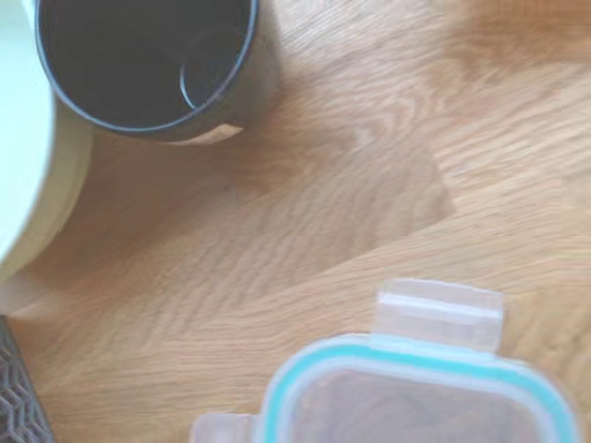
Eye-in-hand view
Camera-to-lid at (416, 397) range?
The z-distance from the camera to the lid at (416, 397) is 28.6 cm.
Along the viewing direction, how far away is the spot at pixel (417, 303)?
Seen from the camera, the spot at pixel (417, 303) lies at a depth of 28.6 cm.
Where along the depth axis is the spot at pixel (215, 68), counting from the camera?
The camera sees the spot at pixel (215, 68) at a depth of 29.8 cm.
